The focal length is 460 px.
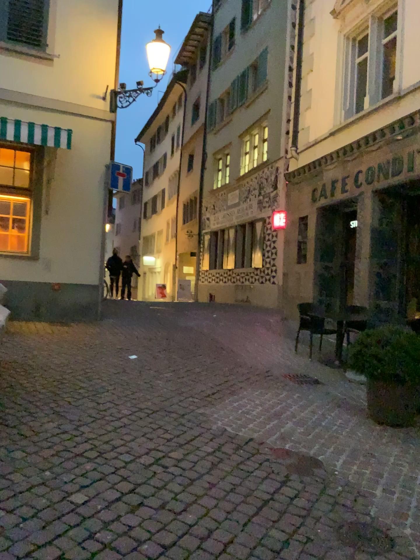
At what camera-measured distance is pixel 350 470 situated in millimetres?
3244

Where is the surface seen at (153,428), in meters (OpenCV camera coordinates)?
(-0.44, 1.21, 3.62)

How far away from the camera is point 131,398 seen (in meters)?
4.30

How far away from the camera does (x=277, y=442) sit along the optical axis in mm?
3633

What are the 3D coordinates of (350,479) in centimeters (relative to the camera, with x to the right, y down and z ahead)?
(94, 138, 311)

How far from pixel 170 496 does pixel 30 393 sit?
1.99 m

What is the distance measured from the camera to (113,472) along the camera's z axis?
9.36ft

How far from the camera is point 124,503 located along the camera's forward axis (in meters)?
2.54

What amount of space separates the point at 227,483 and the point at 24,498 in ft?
3.86

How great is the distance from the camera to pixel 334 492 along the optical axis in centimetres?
292

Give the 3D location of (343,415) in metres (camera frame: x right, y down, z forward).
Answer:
(1.28, 1.35, 4.42)

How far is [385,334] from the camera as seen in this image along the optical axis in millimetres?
4398

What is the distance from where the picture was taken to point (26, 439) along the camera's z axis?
125 inches

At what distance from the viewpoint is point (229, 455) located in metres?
3.30
